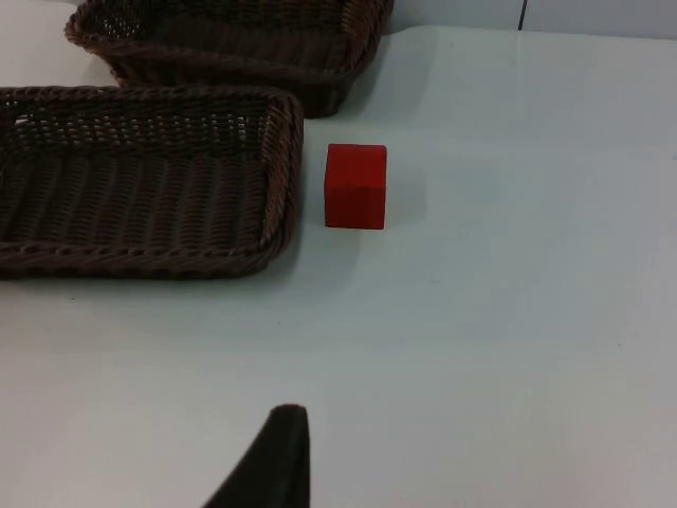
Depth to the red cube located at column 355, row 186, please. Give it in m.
0.488

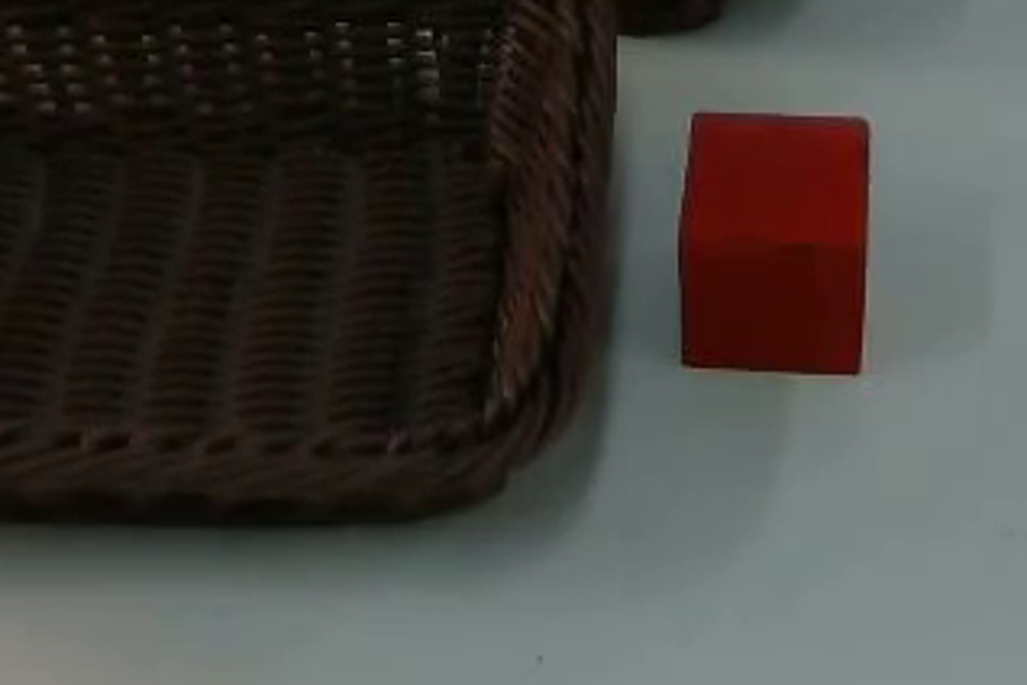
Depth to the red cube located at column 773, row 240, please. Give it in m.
0.488

